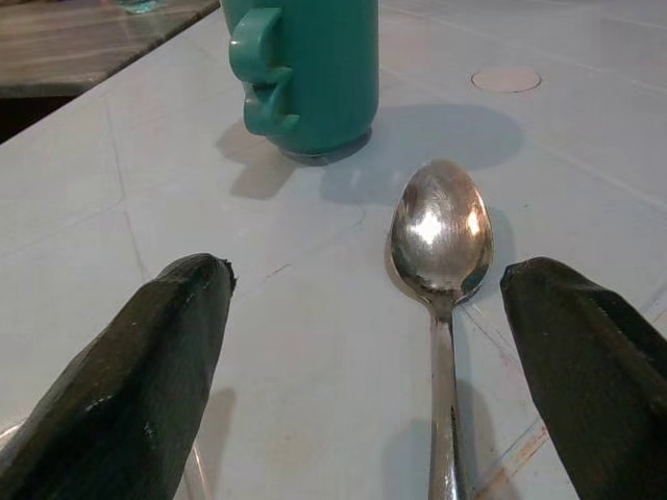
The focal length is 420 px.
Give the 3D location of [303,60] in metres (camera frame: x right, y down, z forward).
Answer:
(-0.014, -0.083, 0.192)

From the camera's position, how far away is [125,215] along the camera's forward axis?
22.8 centimetres

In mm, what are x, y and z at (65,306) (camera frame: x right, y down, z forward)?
(-116, 28, 181)

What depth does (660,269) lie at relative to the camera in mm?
159

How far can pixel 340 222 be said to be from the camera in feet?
0.664

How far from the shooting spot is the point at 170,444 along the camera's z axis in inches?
2.68

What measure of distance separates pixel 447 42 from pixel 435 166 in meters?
0.246

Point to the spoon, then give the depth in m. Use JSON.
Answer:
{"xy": [440, 250], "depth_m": 0.161}

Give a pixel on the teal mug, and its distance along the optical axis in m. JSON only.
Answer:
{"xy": [307, 67], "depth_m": 0.194}

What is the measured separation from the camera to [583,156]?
0.220 m

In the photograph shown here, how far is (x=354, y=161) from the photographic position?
0.789 feet

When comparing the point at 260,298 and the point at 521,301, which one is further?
the point at 260,298

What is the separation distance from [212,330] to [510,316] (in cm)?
6.8

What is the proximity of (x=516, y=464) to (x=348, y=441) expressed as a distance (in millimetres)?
47

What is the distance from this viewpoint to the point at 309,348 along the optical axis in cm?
15.1

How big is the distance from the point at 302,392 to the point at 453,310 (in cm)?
6.2

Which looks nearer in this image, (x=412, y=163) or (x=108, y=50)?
(x=412, y=163)

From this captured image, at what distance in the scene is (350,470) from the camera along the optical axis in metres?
0.120

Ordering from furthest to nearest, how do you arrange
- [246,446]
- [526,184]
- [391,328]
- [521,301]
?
[526,184], [391,328], [246,446], [521,301]
